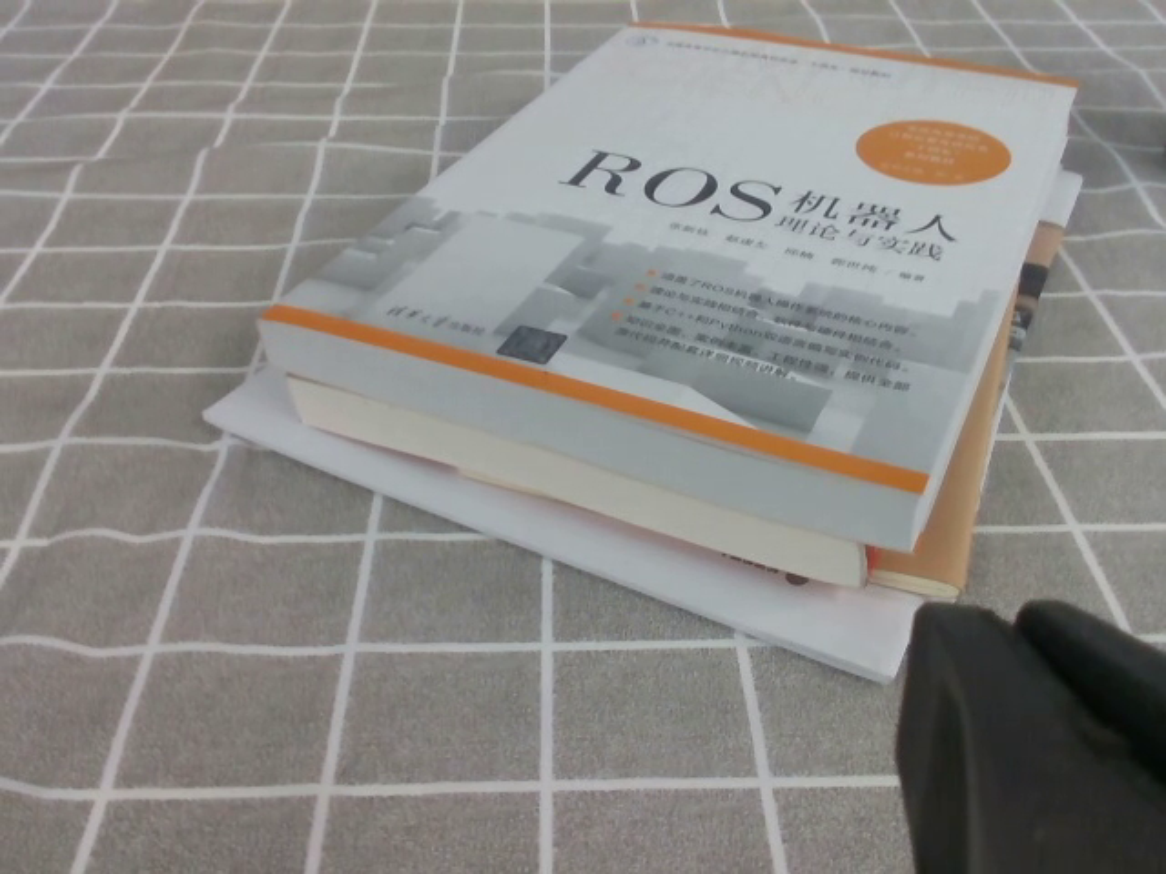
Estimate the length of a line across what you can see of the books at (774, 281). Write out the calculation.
Physical span ≈ 18.5 cm
Edges: (434, 180), (1005, 350)
Span in the image = √((1005 - 434)² + (350 - 180)²) = 596 px
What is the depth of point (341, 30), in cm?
59.5
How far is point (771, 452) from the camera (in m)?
0.246
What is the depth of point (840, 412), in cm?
25.8
